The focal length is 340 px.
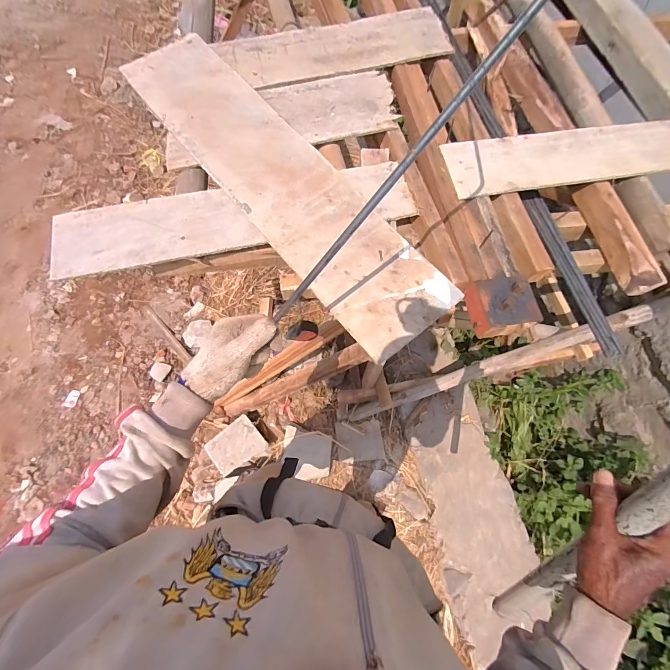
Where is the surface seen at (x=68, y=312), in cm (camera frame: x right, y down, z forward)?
(-132.6, -11.0, 170.4)

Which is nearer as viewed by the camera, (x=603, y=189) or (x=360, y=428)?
(x=603, y=189)

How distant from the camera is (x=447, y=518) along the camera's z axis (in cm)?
136.6

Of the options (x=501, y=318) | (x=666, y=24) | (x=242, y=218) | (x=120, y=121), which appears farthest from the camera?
(x=120, y=121)

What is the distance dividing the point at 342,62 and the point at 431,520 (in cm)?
155.1

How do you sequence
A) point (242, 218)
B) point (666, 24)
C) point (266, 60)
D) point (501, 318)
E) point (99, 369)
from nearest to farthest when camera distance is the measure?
point (501, 318)
point (242, 218)
point (266, 60)
point (666, 24)
point (99, 369)

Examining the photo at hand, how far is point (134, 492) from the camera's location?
0.371m

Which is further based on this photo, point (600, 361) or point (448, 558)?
point (600, 361)

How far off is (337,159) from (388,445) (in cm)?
115.9

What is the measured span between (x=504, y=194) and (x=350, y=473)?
1.185m

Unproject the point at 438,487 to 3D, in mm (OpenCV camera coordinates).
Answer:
(424, 624, 1404)

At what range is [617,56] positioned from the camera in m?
0.970

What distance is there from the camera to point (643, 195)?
709mm

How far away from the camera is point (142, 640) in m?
0.166

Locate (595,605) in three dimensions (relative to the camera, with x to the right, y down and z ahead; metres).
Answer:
(0.245, 0.255, 0.322)

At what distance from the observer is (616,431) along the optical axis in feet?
5.214

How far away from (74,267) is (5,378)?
1.400 meters

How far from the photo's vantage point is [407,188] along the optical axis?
0.694 m

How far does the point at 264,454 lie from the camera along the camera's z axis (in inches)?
55.27

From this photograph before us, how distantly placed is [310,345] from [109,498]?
2.620 feet

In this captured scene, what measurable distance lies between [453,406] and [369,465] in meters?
0.447

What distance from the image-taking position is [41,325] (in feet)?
5.440

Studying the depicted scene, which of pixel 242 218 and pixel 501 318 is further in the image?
pixel 242 218
